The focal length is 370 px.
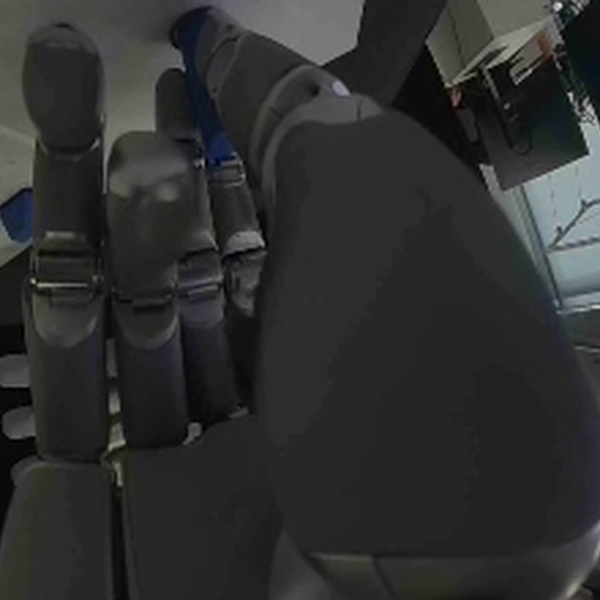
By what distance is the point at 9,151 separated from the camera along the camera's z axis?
0.389 feet

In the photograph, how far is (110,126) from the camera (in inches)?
5.81

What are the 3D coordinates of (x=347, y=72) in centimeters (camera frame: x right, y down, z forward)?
(3.6, -13.5, 24.8)

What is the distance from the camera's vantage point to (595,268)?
2.865 m

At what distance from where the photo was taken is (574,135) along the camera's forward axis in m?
1.108

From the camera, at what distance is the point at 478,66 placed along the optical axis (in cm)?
129.5

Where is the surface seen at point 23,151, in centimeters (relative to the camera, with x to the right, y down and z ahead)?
(-11.8, -4.3, 12.4)

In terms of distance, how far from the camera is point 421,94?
116.1cm

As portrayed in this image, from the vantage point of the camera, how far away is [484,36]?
1084 mm

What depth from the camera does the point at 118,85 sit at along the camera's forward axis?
0.123 metres

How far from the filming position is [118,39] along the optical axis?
0.100 m

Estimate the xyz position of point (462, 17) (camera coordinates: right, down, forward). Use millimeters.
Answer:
(620, -819, 1109)
